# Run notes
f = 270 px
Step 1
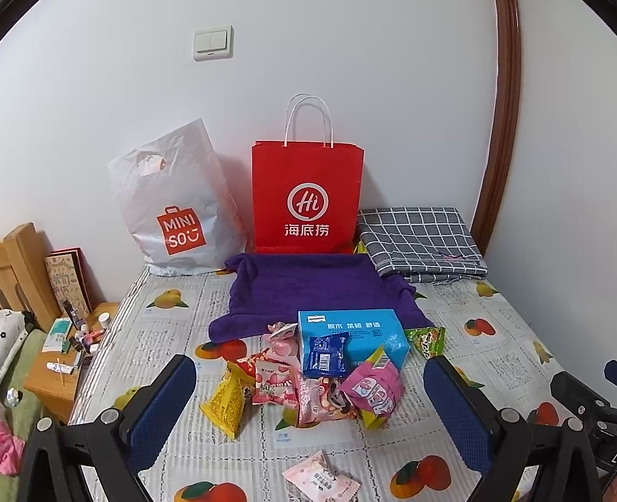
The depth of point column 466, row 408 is 65 mm.
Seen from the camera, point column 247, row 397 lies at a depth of 295 mm.
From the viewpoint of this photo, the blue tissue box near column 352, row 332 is 372 mm away.
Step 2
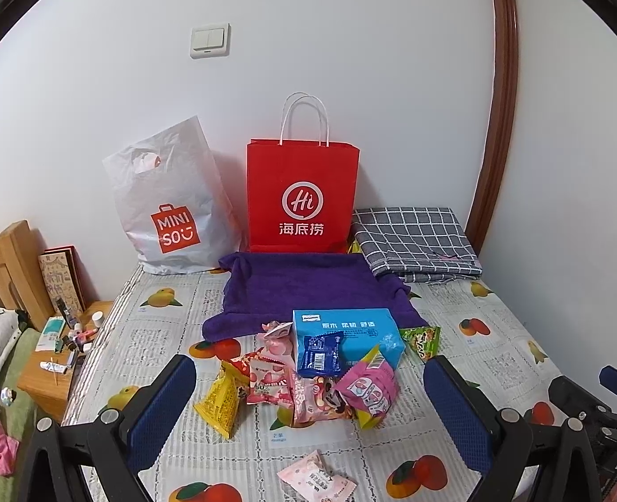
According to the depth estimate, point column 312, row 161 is 530 mm from the camera.
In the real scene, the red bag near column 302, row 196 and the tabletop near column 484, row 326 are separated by 476 mm, point to point.
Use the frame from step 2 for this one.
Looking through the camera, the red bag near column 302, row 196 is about 563 mm away.
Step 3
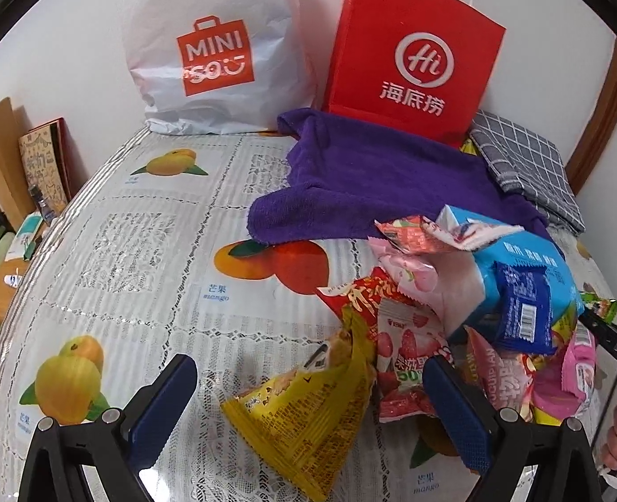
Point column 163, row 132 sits 328 mm from the camera.
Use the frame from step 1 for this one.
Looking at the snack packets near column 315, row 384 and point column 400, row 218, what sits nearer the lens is the snack packets near column 315, row 384.
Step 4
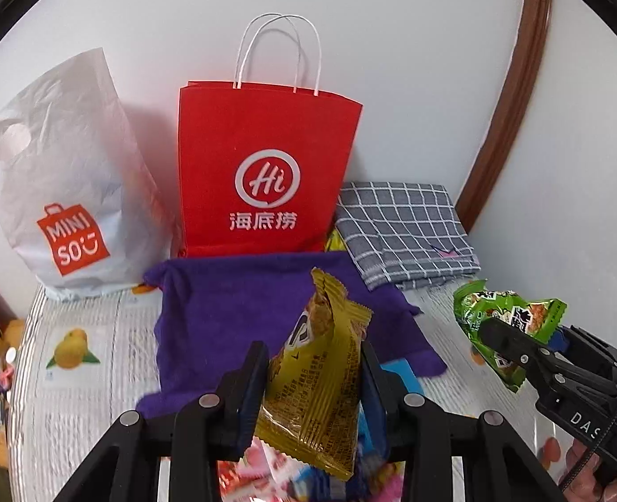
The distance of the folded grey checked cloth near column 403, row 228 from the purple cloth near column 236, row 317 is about 364 mm.
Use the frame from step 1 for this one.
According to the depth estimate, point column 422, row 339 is 403 mm from the camera.
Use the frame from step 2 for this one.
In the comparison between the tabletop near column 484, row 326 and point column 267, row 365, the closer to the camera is point column 267, row 365.
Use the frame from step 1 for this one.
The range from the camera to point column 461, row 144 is 665 mm.
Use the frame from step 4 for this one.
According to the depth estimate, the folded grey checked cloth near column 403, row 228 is 524 mm from the camera.
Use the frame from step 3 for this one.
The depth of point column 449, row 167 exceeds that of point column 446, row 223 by 184 mm.
